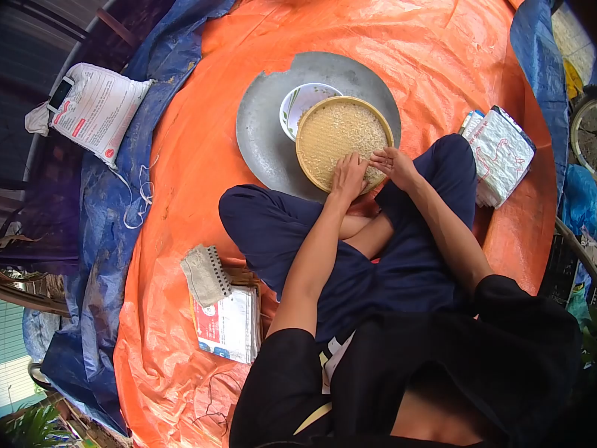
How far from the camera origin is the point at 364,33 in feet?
1.91

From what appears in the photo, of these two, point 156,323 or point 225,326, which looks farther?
point 156,323

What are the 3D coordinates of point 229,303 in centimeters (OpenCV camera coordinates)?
(-20.0, 23.4, 62.1)

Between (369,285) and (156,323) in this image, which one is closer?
(369,285)

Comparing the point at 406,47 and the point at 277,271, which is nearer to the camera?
the point at 277,271

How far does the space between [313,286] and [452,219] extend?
0.987ft

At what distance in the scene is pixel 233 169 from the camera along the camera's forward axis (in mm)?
684

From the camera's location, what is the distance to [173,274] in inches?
28.47

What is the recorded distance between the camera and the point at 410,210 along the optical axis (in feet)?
1.66

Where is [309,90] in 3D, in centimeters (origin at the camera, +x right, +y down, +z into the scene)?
(3.6, -38.9, 58.8)

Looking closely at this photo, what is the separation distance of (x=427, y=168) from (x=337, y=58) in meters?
0.44

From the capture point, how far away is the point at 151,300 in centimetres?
72.4

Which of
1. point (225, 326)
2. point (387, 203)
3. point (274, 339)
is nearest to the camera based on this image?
point (274, 339)

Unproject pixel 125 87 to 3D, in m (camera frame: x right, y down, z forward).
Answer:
(-0.713, -0.564, 0.618)

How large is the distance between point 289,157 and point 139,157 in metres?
0.62

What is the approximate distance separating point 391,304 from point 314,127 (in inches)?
18.24

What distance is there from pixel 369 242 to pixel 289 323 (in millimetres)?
308

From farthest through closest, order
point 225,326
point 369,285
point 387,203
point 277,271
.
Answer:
1. point 225,326
2. point 387,203
3. point 277,271
4. point 369,285

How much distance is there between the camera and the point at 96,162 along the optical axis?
709 millimetres

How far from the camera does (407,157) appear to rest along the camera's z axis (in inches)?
18.01

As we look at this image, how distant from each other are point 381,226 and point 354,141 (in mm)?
240

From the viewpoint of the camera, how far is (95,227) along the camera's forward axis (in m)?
0.75

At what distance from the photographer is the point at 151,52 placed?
65.0 centimetres
